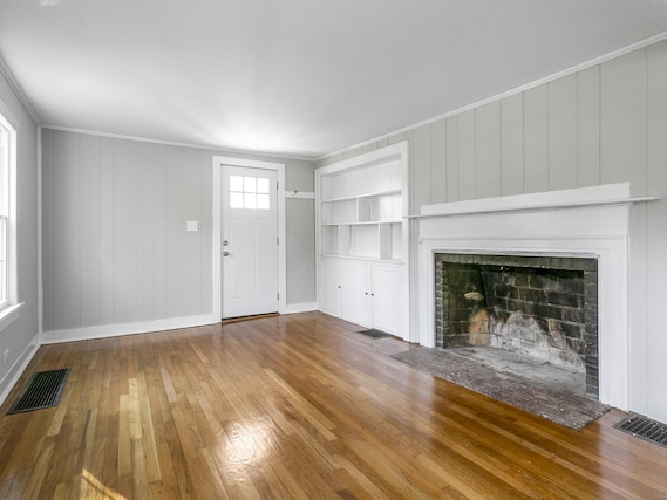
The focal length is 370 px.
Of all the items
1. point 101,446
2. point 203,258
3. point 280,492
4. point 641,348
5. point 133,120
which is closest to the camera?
point 280,492

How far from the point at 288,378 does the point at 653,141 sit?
303cm

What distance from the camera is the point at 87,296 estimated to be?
4.23 meters

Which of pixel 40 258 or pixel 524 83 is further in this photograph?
pixel 40 258

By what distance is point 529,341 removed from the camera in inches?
143

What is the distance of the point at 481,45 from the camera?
2.44 metres

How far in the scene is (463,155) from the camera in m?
3.57

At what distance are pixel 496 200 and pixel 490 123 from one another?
70 cm

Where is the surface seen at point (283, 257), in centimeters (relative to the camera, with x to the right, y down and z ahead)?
(-75, 10, 553)

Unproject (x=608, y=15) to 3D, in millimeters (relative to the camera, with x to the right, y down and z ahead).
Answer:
(1549, -1320, 2143)

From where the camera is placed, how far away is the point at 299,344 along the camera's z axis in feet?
13.2

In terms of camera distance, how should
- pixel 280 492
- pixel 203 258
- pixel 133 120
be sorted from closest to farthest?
pixel 280 492 → pixel 133 120 → pixel 203 258

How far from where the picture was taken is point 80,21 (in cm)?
211

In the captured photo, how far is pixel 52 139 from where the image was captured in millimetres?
4064

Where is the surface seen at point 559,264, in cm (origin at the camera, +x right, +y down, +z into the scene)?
(172, 11, 289)

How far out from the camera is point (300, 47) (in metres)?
2.43

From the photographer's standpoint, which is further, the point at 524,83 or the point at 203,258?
the point at 203,258

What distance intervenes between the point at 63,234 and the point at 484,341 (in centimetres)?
479

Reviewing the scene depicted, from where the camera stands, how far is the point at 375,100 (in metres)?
3.37

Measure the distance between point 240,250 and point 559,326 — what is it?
3874 mm

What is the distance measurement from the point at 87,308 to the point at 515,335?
468 centimetres

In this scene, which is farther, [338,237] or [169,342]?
[338,237]

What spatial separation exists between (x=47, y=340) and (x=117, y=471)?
3022mm
